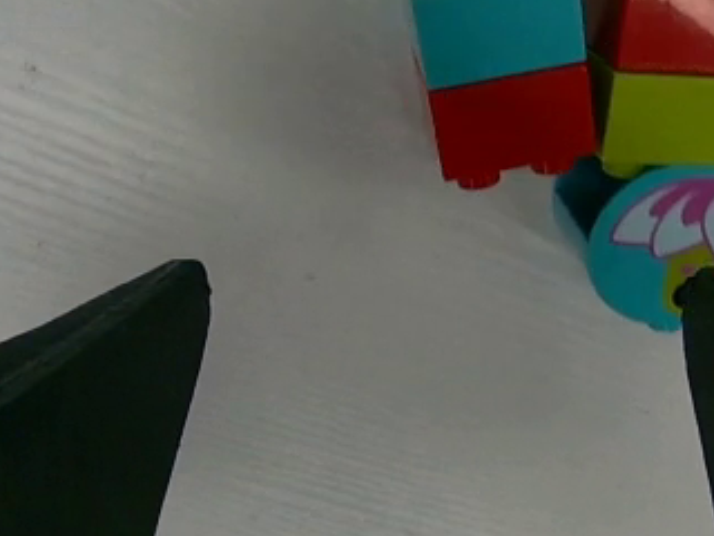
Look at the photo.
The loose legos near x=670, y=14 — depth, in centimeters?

15.7 cm

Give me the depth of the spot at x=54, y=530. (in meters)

0.106 m

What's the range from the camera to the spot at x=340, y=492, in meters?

0.246 m

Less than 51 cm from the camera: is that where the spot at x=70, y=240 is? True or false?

true

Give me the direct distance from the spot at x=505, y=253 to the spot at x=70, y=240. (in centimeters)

10.2 cm

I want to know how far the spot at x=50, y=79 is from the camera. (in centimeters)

19.0 cm

